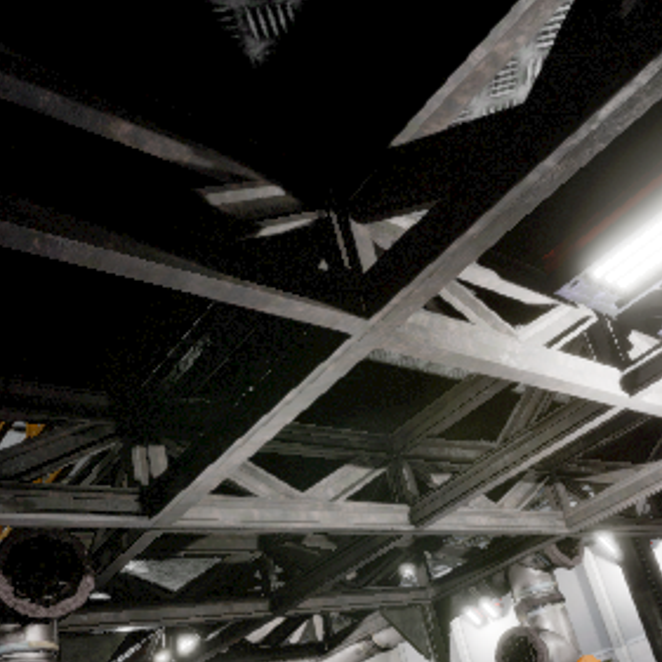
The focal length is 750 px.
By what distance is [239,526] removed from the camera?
182 inches

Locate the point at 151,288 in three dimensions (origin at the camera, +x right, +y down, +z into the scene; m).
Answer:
(-0.83, -0.17, 3.93)

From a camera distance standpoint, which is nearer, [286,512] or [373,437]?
[286,512]

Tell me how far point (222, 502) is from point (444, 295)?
2.02 meters

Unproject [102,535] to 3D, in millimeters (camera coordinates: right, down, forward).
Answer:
(-1408, 1323, 4904)

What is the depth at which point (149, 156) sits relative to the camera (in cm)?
327

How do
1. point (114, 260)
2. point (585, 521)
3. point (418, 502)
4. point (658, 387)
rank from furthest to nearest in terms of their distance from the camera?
point (585, 521), point (418, 502), point (658, 387), point (114, 260)

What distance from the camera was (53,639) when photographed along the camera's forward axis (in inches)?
192

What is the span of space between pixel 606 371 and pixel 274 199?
2230 millimetres

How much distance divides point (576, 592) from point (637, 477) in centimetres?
2463

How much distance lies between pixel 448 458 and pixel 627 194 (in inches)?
91.2

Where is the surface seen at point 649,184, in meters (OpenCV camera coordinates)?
(1.55, -0.70, 3.60)

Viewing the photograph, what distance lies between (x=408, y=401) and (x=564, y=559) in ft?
9.01

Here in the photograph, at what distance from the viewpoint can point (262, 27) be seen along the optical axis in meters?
2.89

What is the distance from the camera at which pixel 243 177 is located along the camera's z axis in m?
3.15

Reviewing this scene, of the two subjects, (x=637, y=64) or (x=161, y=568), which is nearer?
(x=637, y=64)

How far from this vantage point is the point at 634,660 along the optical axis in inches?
993

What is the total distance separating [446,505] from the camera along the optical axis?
5.25 meters

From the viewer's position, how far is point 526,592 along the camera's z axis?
7032mm

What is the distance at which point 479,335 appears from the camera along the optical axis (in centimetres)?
361

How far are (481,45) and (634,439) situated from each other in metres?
5.51

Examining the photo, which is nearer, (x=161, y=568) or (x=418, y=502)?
(x=418, y=502)

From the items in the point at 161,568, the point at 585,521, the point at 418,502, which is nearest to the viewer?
the point at 418,502
